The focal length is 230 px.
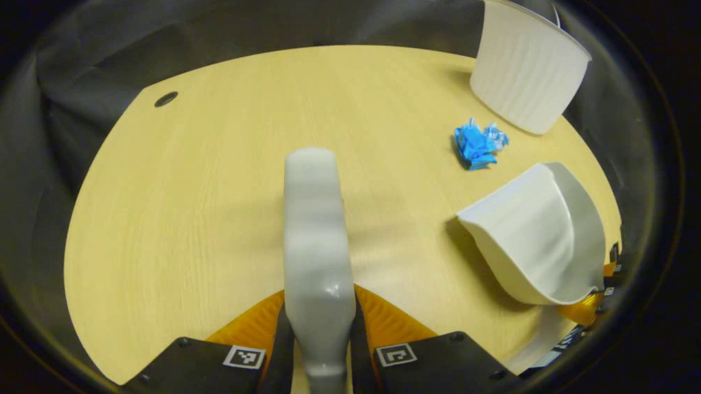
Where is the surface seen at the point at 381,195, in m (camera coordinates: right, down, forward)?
(0.029, -0.001, 0.206)

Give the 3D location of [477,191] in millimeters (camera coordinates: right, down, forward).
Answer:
(144, -5, 220)

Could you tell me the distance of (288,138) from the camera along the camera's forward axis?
23.6cm

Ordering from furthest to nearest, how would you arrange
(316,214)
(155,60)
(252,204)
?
1. (155,60)
2. (252,204)
3. (316,214)

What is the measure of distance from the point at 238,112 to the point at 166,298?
277mm

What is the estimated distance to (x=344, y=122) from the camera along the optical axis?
258mm

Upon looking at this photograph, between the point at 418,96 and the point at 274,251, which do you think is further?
the point at 418,96

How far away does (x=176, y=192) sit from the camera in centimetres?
18.3

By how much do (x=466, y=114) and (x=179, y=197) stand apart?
0.417 meters

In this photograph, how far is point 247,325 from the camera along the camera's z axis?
0.276 feet

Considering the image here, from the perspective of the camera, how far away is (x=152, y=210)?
167mm

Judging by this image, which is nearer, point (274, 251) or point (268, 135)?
point (274, 251)

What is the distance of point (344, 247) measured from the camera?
0.120 meters

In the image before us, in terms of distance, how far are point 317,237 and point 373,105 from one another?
0.803 ft

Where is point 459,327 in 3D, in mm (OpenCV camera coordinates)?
(99, 126, 141)

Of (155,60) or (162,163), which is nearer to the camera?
(162,163)

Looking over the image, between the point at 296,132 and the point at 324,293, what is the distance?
0.675 ft

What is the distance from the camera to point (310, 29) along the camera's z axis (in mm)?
372

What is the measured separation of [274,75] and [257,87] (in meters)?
0.057

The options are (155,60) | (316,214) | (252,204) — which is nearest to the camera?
(316,214)

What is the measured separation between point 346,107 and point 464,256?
24.6cm

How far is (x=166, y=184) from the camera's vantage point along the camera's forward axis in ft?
0.611

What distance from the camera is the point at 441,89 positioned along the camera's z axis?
0.339m
